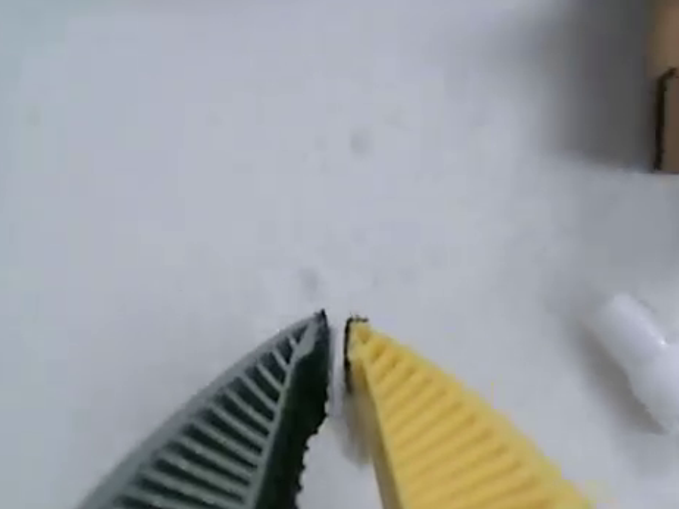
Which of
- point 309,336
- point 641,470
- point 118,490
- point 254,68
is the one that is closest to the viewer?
point 118,490

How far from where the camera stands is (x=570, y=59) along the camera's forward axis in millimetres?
250

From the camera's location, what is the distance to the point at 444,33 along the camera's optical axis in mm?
284

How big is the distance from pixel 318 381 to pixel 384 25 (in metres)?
0.221

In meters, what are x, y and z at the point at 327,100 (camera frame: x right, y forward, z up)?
(-0.006, 0.294, 0.069)

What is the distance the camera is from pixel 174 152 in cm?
31.9

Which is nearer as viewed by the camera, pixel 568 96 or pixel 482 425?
pixel 482 425

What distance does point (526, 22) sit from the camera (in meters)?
0.268

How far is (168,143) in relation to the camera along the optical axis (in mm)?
323

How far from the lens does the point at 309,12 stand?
32.6cm

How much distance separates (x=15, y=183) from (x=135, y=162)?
7.3cm

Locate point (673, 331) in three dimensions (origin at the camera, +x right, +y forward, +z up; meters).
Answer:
(0.093, 0.182, -0.021)

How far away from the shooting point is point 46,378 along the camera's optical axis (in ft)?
0.936

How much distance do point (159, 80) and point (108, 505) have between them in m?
0.294

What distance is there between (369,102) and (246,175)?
0.063 m

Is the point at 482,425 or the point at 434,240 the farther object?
the point at 434,240

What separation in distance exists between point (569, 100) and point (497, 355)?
0.332 feet

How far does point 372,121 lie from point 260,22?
0.336ft

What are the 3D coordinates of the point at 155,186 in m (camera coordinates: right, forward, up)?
(-0.086, 0.313, 0.032)

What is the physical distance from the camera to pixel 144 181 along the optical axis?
317 millimetres

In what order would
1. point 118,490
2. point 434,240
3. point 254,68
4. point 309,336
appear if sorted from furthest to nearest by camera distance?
point 254,68
point 434,240
point 309,336
point 118,490

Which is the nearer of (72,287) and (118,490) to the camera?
(118,490)

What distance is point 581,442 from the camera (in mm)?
190
